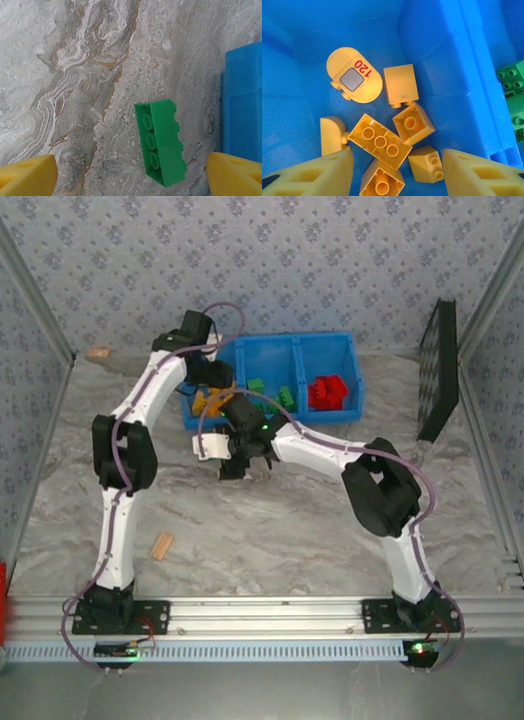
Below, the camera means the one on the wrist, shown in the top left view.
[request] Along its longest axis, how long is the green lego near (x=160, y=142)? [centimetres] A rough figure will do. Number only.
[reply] 6
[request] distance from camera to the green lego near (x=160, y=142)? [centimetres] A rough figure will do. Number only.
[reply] 14
